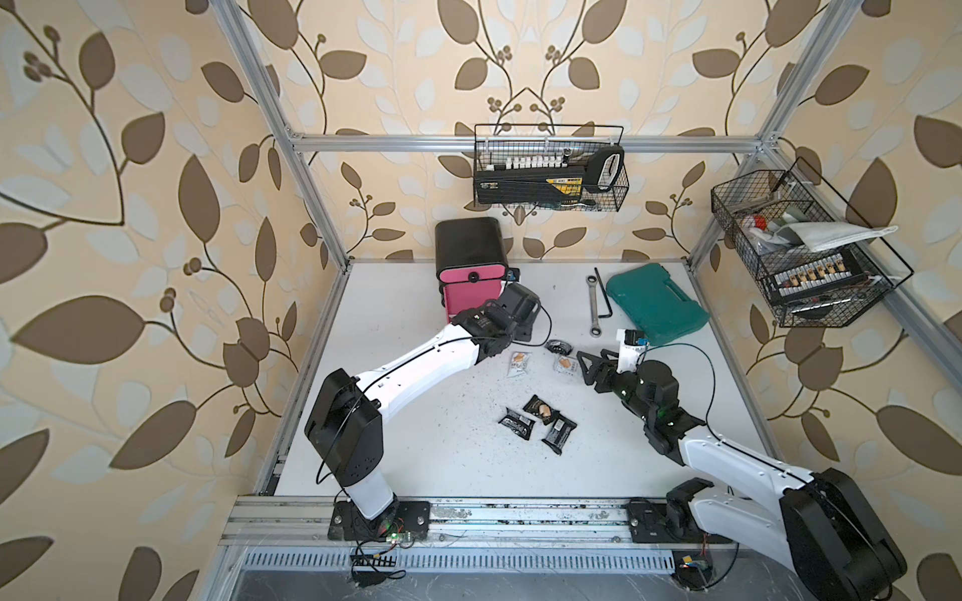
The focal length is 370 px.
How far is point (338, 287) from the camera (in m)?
1.22
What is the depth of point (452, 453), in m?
0.85
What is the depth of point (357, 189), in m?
1.06
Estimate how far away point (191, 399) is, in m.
0.67
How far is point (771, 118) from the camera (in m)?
0.88
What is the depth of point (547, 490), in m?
0.80
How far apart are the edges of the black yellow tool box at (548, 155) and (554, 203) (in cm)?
10.9
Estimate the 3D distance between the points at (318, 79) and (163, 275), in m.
0.53
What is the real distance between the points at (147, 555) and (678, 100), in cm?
136.7
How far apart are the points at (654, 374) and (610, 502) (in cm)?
32.8
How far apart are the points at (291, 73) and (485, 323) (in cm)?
74.4
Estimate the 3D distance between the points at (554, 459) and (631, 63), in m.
0.90
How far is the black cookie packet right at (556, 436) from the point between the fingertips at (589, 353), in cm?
20.6
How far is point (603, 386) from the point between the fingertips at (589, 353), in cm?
11.0
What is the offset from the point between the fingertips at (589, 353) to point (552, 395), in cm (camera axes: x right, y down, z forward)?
-7.2, 11.8, 8.2
